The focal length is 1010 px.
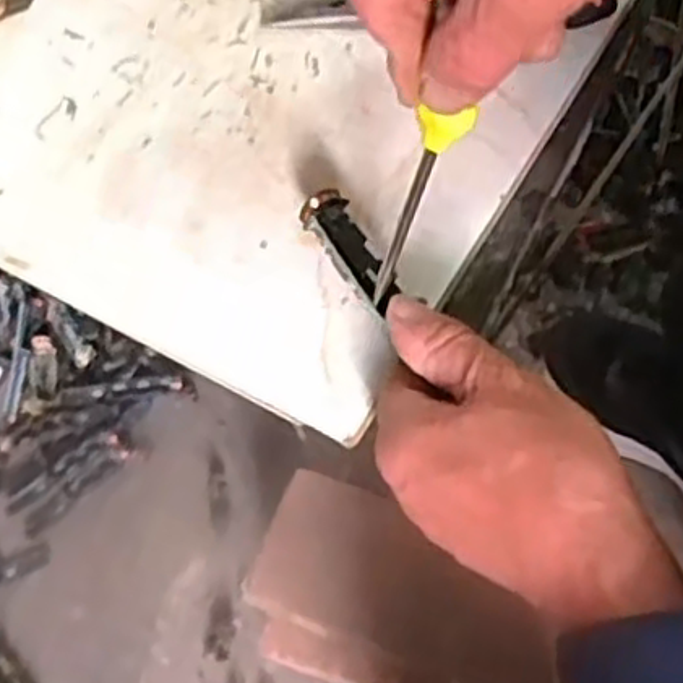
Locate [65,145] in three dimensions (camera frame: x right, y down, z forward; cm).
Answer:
(-12.2, -8.8, 45.6)

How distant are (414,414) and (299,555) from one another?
0.381m

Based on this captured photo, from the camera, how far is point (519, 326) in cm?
88.4

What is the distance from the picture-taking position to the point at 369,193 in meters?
0.420

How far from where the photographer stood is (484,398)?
328 mm

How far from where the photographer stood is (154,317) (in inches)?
16.38

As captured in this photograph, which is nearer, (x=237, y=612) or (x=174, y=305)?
(x=174, y=305)

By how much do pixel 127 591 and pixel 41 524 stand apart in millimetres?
92

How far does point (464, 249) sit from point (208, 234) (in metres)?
0.107

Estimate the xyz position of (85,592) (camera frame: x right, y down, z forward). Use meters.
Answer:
(-0.198, 0.195, 0.822)

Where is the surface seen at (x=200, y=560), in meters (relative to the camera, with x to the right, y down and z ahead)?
(-0.108, 0.169, 0.809)

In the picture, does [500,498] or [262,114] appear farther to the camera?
[262,114]

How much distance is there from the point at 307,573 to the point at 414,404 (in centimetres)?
37.8

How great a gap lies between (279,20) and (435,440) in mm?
241

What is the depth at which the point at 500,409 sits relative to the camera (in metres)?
0.320

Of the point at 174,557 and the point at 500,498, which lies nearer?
the point at 500,498

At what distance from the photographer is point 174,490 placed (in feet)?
2.722

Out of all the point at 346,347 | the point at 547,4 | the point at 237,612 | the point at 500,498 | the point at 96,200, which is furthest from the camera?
the point at 237,612

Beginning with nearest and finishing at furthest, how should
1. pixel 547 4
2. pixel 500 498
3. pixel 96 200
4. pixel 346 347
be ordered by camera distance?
1. pixel 547 4
2. pixel 500 498
3. pixel 346 347
4. pixel 96 200

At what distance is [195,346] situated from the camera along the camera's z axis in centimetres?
40.7

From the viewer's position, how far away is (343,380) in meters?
0.382

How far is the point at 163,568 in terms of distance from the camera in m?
0.816

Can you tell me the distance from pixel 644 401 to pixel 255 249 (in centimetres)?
44.4
